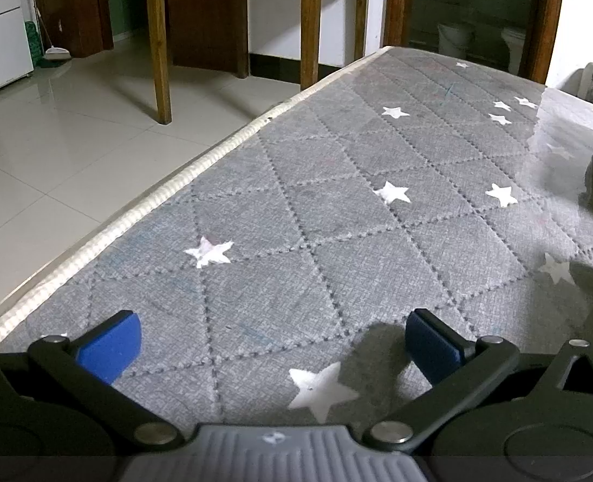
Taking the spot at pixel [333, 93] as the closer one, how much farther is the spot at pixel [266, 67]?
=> 1.91 m
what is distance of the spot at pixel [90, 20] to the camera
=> 2.68 m
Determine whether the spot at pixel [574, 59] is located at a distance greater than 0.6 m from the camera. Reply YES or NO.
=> YES
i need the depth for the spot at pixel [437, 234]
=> 0.21 m
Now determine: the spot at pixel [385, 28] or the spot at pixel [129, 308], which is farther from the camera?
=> the spot at pixel [385, 28]
